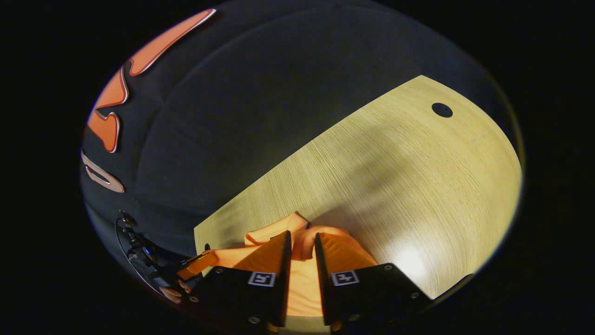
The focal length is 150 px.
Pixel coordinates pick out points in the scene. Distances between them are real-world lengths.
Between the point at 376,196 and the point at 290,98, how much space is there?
0.828 feet

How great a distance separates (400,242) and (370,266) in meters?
0.167

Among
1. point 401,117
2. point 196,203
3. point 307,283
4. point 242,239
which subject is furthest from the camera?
point 196,203

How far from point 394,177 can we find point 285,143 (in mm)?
253

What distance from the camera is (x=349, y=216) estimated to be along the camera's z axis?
24.4cm

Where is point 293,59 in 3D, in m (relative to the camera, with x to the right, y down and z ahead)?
(-0.008, -0.203, 0.173)

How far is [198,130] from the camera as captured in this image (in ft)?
0.734

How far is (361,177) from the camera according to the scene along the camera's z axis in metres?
0.266

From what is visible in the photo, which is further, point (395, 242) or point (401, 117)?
point (401, 117)

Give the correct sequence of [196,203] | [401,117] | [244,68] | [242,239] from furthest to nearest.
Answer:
[196,203] → [242,239] → [401,117] → [244,68]

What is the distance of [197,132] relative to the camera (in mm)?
226

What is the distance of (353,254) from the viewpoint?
0.298 feet

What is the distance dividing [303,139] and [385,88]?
27.8 cm

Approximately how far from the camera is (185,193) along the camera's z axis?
1.168 ft

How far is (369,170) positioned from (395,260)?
0.635ft

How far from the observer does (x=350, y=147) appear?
30.9 cm

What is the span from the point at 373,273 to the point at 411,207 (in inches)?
7.33

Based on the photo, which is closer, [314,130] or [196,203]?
[314,130]

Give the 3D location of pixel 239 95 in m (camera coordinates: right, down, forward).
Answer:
(-0.097, -0.143, 0.202)

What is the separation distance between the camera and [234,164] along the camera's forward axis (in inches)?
13.44

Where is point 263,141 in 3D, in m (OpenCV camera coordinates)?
(-0.077, -0.076, 0.315)

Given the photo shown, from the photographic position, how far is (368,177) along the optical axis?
0.259 meters

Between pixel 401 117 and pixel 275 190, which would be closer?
pixel 401 117
